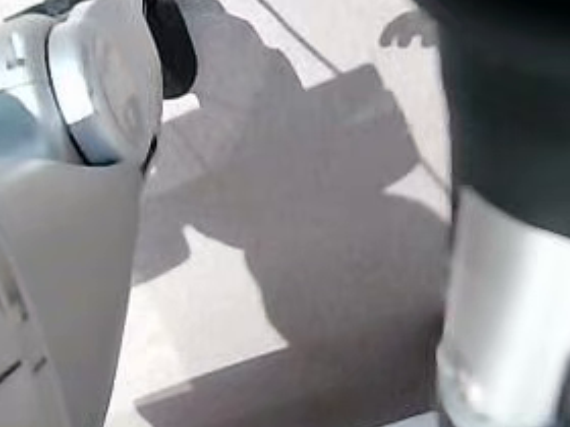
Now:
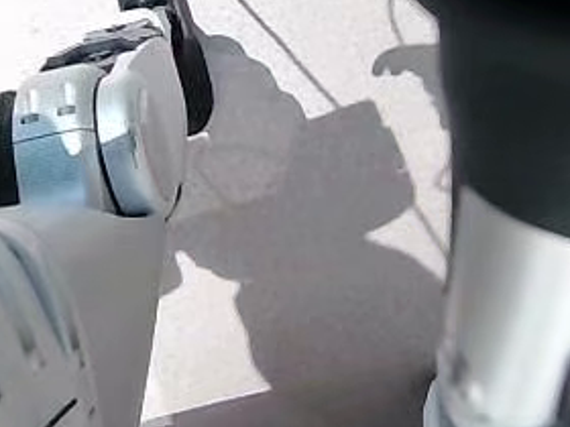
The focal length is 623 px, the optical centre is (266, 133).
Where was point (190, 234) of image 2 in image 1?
[189, 198]
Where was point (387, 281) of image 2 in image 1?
[394, 230]
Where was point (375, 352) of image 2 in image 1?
[387, 302]
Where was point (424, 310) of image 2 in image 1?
[435, 254]
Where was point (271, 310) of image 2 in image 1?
[279, 267]
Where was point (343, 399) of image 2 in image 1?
[358, 351]
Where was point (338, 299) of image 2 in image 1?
[346, 253]
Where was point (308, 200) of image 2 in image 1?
[307, 155]
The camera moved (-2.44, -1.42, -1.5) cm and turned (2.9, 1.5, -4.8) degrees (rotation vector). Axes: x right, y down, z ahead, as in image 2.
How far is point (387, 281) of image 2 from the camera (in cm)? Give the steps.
Same point in image 1: (394, 230)
Lens distortion: small
Without the rotation = (394, 230) rotated by (-2.9, -1.5, 4.8) degrees = (368, 272)
Disparity in x = 368 - 387 = -19 px
Pixels from centre = 368 - 266 = 102 px
Depth = (focal length * move right - pixels from centre * move ahead) / disparity = (623 * (-2.44) - 102 * (-1.5)) / (-19) = (-1520.12 - (-153)) / (-19) = -1367.12 / (-19) = 72.0 cm
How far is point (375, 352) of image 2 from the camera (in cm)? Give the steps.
Same point in image 1: (387, 302)
Lens distortion: small
Without the rotation = (387, 302) rotated by (-2.9, -1.5, 4.8) degrees = (356, 345)
Disparity in x = 356 - 375 = -19 px
Pixels from centre = 356 - 266 = 90 px
Depth = (focal length * move right - pixels from centre * move ahead) / disparity = (623 * (-2.44) - 90 * (-1.5)) / (-19) = (-1520.12 - (-135)) / (-19) = -1385.12 / (-19) = 72.9 cm
